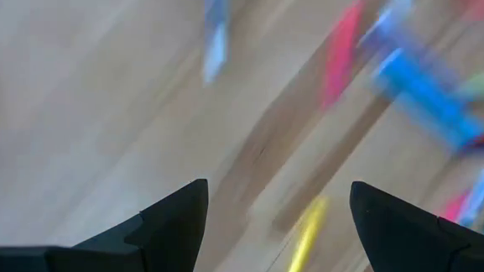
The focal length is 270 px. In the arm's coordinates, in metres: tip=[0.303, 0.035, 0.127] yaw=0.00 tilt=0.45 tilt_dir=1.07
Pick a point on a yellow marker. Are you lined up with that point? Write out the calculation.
Yellow marker: pixel (313, 216)
Where the gripper would land: (239, 176)
Gap right in the image ≈ 0.065 m
Gap up in the image ≈ -0.036 m
Image right, in the arm's axes = (cos(yaw), sin(yaw)) = (cos(0.00), sin(0.00)) = (1.000, 0.000)
Image up, in the arm's axes = (-sin(yaw), cos(yaw)) = (0.000, 1.000)
Move = gap right · image right + gap up · image up = 0.065 · (1.000, 0.000) + (-0.036) · (0.000, 1.000) = (0.065, -0.036) m
Target = tip + move = (0.303, 0.035) + (0.065, -0.036) = (0.368, -0.001) m
Distance to move = √(0.065² + (-0.036)²) = 0.074 m
Lined up (within 0.02 m)? 0.074 ≥ 0.02, so no
